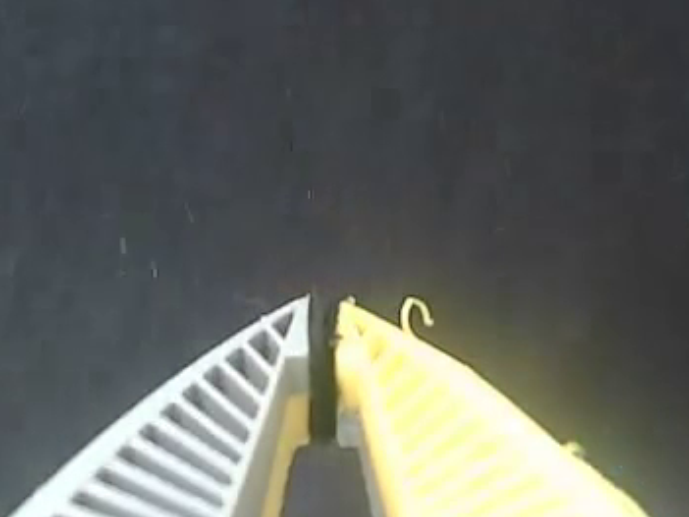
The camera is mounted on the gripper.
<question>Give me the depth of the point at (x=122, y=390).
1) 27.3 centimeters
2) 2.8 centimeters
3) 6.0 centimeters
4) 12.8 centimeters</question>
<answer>1</answer>
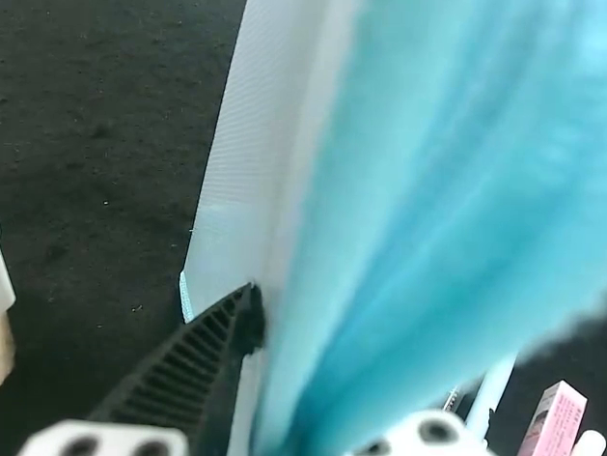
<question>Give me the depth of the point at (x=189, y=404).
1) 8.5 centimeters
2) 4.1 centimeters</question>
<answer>1</answer>
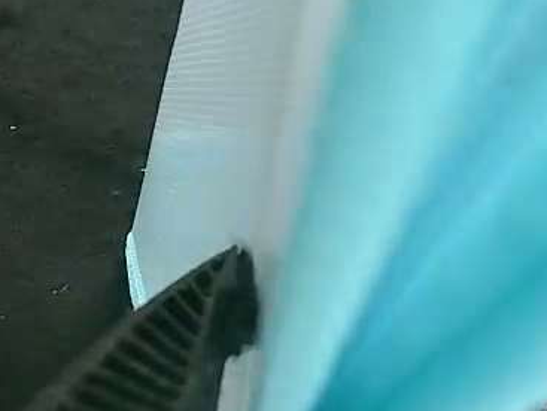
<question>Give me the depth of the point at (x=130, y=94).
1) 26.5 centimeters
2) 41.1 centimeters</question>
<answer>1</answer>
